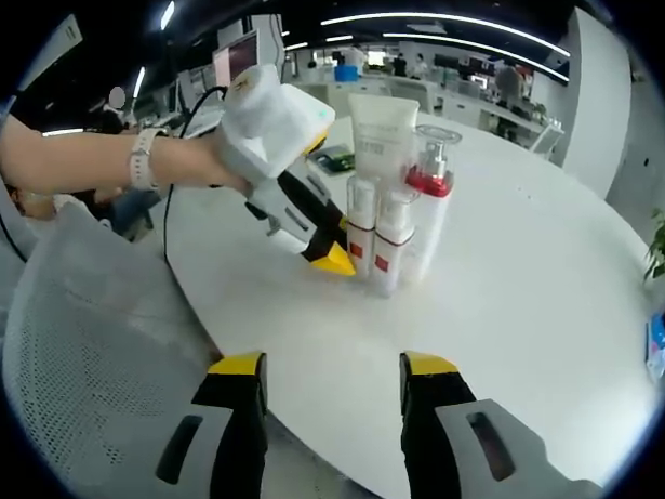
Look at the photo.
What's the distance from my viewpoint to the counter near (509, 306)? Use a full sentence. The camera is separated from the counter near (509, 306) by 211 millimetres.
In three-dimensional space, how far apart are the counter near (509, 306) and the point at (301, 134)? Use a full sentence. The Euclidean distance from the counter near (509, 306) to the point at (301, 134) measures 285 millimetres.
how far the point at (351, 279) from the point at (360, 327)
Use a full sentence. Going straight from the point at (351, 279) to the point at (360, 327) covers 61 millimetres.
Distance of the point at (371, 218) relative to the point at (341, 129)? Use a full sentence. The actual distance between the point at (341, 129) and the point at (371, 218) is close to 627 millimetres.
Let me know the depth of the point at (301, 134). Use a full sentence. The distance between the lens and the point at (301, 134) is 133 millimetres.
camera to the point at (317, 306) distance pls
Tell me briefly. The point at (317, 306) is at a depth of 238 millimetres.
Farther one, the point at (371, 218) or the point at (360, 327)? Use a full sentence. Between the point at (371, 218) and the point at (360, 327), the more distant from the lens is the point at (360, 327).
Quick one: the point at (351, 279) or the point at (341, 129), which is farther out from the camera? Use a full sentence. From the camera's viewpoint, the farther of the point at (341, 129) and the point at (351, 279) is the point at (341, 129).
